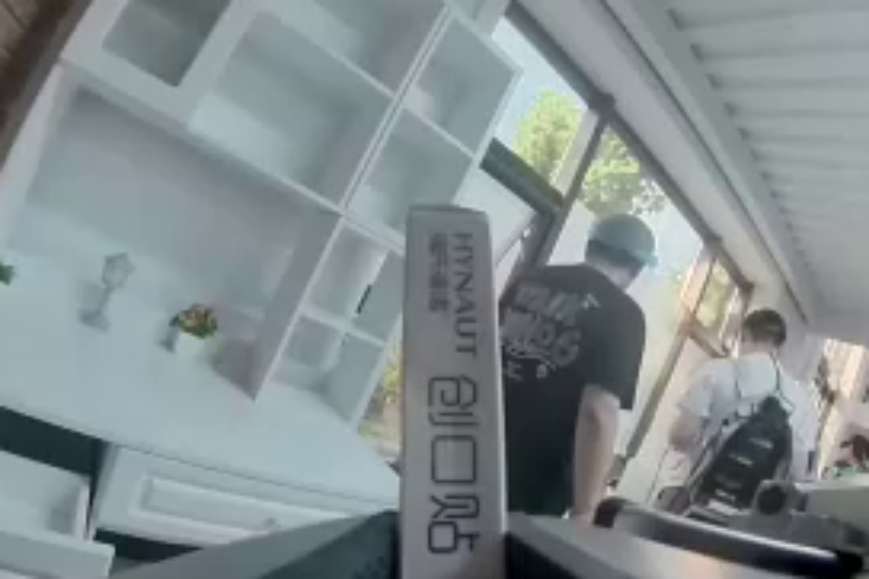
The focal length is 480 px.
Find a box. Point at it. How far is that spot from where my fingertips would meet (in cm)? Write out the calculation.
Where the fingertips would meet: at (473, 508), depth ≈ 11.0 cm
Box: at (445, 430), depth ≈ 10.1 cm
Forward = object depth − fingertip depth = 10.1 − 11.0 = -0.9 cm
Right of the fingertips ≈ -0.7 cm
Down from the fingertips ≈ -2.2 cm
Straight-line distance = √(forward² + right² + down²) = √((-0.9)² + (-0.7)² + (-2.2)²) = 2.5 cm
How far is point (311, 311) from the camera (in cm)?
115.9
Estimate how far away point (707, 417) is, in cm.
131.7
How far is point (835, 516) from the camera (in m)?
0.176
